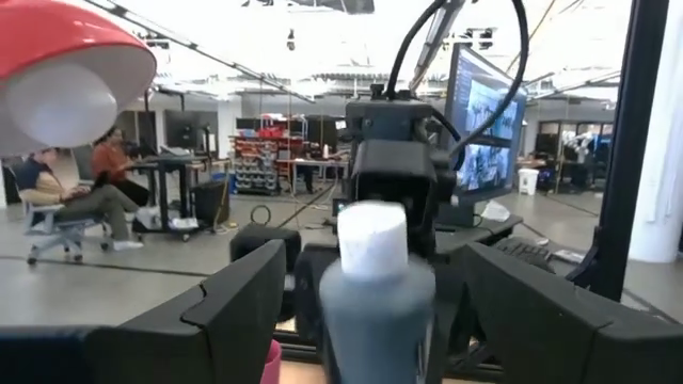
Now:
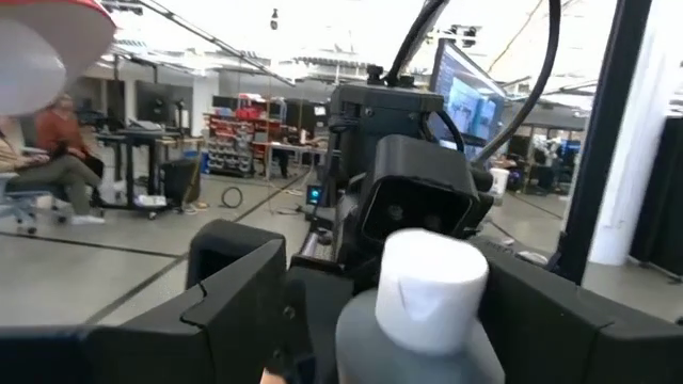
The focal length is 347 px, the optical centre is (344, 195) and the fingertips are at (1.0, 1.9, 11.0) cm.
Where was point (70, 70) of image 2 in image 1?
[120, 104]
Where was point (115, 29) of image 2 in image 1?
[156, 63]
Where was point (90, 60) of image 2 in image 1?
[134, 93]
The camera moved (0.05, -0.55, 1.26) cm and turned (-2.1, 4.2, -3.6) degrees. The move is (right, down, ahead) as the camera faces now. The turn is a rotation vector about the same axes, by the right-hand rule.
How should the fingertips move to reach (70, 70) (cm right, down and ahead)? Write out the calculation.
Match in image 1: (120, 104)
Lens distortion: small
Corrected for the turn = (120, 104) rotated by (2.1, -4.2, 3.6) degrees = (86, 69)
Disparity in x = 86 − 70 = 16 px
Pixels from centre = 86 − 344 = -258 px
Depth = (focal length × move right − pixels from centre × move ahead) ÷ disparity = (347 × 0.05 − (-258) × 1.26) ÷ 16 = (17.35 − (-325.08)) ÷ 16 = 342.43 ÷ 16 = 21.4 cm
Right of the camera ≈ -17.1 cm
Down from the camera ≈ -7.8 cm
Offset = (right, down, depth) − fingertips = (-17.1, -7.8, 21.4) − (1.0, 1.9, 11.0) = (-18.1, -9.7, 10.4) cm
Between the fingers? no
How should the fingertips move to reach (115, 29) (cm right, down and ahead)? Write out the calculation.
Match in image 1: (156, 63)
Lens distortion: small
Corrected for the turn = (156, 63) rotated by (2.1, -4.2, 3.6) degrees = (128, 29)
Disparity in x = 128 − 115 = 13 px
Pixels from centre = 128 − 344 = -216 px
Depth = (focal length × move right − pixels from centre × move ahead) ÷ disparity = (347 × 0.05 − (-216) × 1.26) ÷ 13 = (17.35 − (-272.16)) ÷ 13 = 289.51 ÷ 13 = 22.3 cm
Right of the camera ≈ -15.0 cm
Down from the camera ≈ -10.8 cm
Offset = (right, down, depth) − fingertips = (-15.0, -10.8, 22.3) − (1.0, 1.9, 11.0) = (-16.0, -12.7, 11.3) cm
Between the fingers? no
